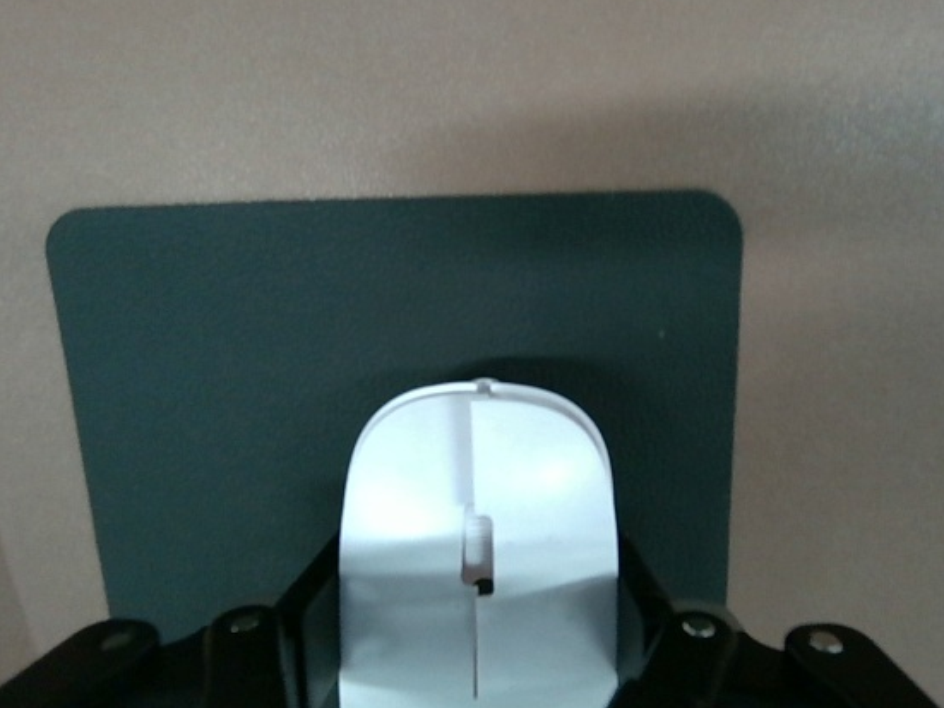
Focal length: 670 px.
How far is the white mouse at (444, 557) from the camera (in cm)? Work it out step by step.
Physical size ≈ 5.5 cm
Endpoints: (340, 557), (615, 557)
Apparent size = 615 - 340 = 275 px
Depth = focal length · physical size / apparent size = 670 · 5.5 / 275 = 13.4 cm
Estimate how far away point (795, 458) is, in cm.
16.3
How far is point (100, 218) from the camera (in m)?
0.15
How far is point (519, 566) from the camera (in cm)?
13.3
